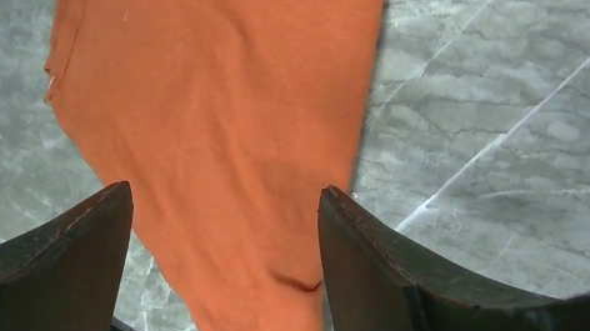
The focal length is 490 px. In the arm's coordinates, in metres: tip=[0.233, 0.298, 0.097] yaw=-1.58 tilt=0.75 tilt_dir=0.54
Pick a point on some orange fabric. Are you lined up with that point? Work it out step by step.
Orange fabric: pixel (218, 16)
Spot straight below the gripper: (309, 135)
Gap right in the image: about -0.043 m
Gap up in the image: about 0.052 m
Image right, in the arm's axes = (cos(yaw), sin(yaw)) = (cos(-1.58), sin(-1.58)) = (-0.009, -1.000)
Image up, in the arm's axes = (-sin(yaw), cos(yaw)) = (1.000, -0.009)
Move = gap right * image right + gap up * image up = -0.043 * (-0.009, -1.000) + 0.052 * (1.000, -0.009) = (0.052, 0.043) m
Goal = tip + move = (0.233, 0.298) + (0.052, 0.043) = (0.285, 0.341) m
Distance to move = sqrt(0.052^2 + 0.043^2) = 0.067 m
Lined up (within 0.02 m)? 0.067 >= 0.02, so no
